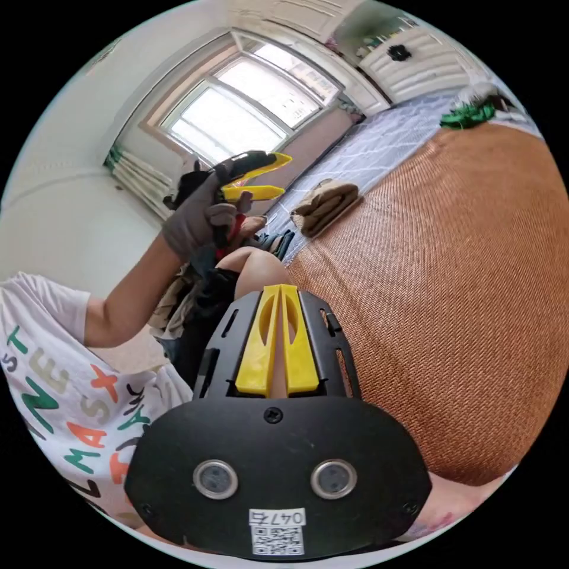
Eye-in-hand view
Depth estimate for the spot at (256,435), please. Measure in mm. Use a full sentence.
The image puts the spot at (256,435) at a depth of 38 mm.
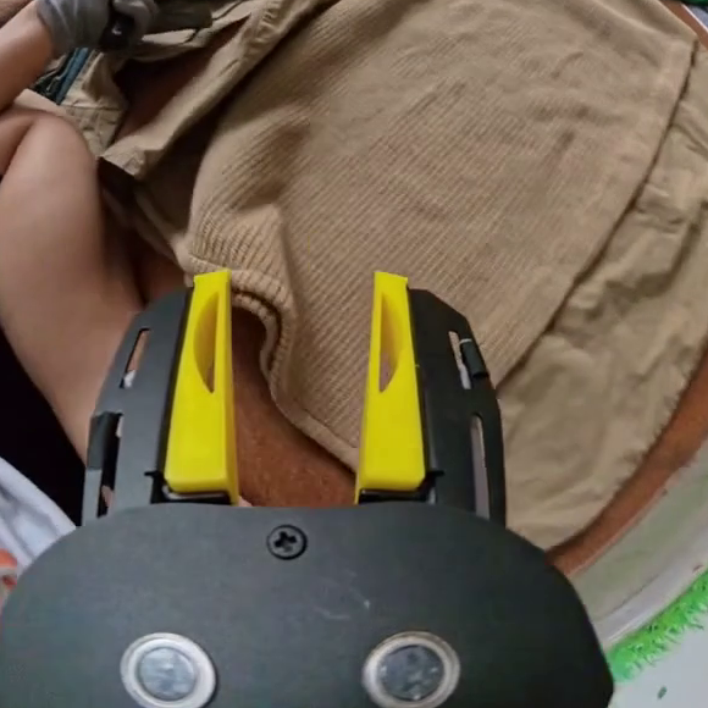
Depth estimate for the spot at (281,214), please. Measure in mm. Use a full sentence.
The image puts the spot at (281,214) at a depth of 227 mm.
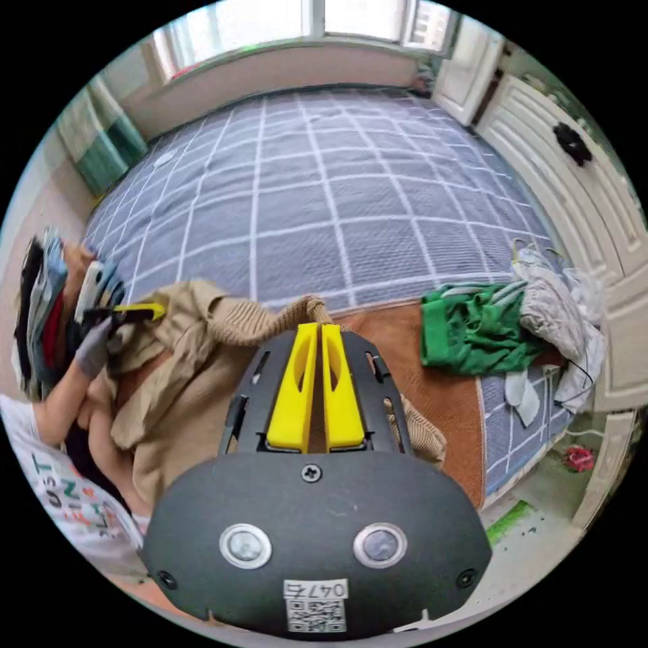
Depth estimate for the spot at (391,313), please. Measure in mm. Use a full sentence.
The image puts the spot at (391,313) at a depth of 336 mm.
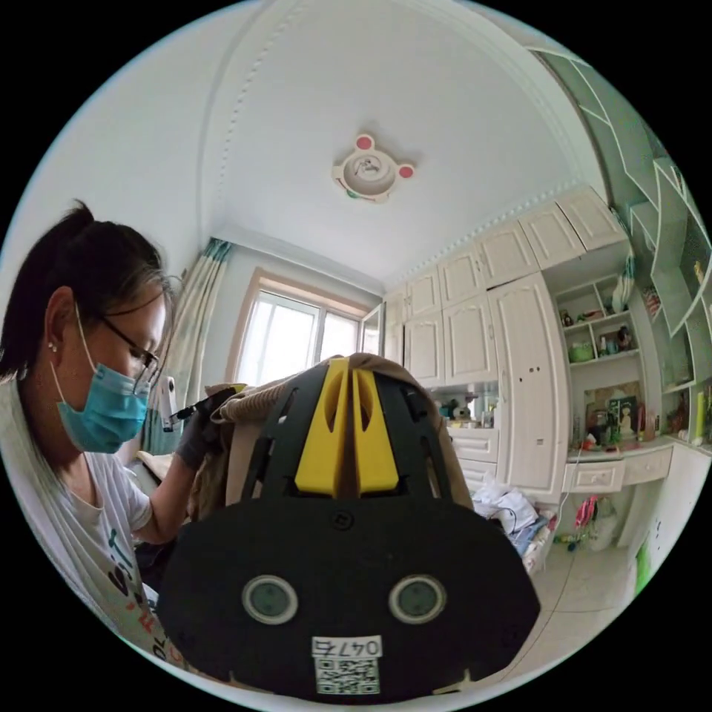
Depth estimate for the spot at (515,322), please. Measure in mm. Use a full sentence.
The image puts the spot at (515,322) at a depth of 1260 mm.
